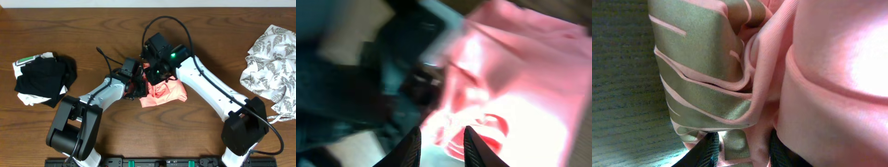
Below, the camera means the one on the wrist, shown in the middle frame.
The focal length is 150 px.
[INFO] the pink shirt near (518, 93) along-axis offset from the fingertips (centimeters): 10.4
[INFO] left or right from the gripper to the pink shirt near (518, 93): right
